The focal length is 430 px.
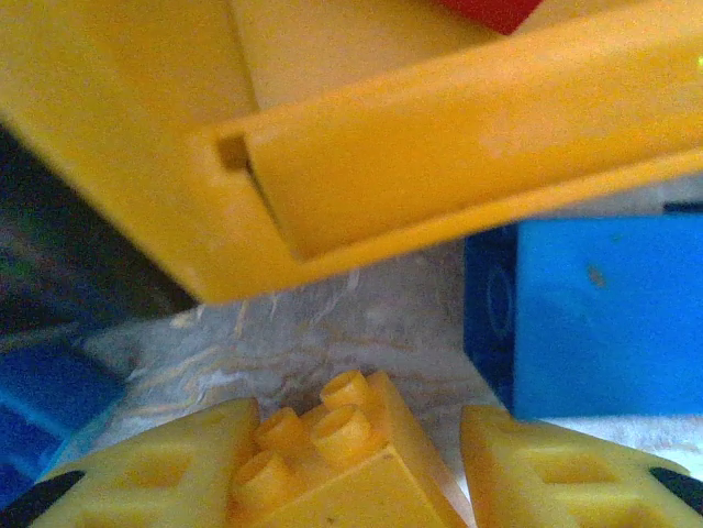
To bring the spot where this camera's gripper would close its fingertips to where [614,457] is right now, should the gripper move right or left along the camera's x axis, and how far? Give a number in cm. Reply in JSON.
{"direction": "right", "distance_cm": 3.8}

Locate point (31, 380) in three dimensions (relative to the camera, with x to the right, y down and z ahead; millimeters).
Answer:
(-61, 21, 79)

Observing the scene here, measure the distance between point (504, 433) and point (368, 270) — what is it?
0.04 m

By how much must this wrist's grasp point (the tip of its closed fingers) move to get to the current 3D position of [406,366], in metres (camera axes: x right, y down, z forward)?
(0.010, -0.012, 0.005)

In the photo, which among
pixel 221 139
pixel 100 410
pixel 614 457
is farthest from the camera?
pixel 100 410

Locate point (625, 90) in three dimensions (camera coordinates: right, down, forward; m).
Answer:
(0.032, -0.021, 0.051)

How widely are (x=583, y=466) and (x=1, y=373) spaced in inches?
3.98

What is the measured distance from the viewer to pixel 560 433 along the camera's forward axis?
72 millimetres

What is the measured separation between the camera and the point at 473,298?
0.289 feet

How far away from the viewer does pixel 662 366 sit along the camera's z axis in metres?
0.06

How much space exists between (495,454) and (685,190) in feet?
0.24

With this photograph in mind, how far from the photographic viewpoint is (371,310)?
9.6cm

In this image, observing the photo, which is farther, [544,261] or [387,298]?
[387,298]

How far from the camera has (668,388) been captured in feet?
0.21

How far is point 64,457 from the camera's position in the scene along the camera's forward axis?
82 mm

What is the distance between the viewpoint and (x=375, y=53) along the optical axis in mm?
85

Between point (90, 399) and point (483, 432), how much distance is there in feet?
0.25

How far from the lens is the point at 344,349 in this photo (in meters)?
0.10

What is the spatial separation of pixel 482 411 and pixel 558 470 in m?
0.02

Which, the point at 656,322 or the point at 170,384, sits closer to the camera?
the point at 656,322

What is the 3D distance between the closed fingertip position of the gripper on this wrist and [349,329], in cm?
2.1

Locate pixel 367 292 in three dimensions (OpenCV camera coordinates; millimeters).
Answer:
(2, 6, 96)

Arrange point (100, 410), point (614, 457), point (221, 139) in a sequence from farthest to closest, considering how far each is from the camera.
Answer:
point (100, 410) > point (614, 457) > point (221, 139)

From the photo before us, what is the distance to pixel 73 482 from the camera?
6.1 centimetres

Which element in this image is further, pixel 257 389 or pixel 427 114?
pixel 257 389

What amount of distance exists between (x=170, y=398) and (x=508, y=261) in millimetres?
80
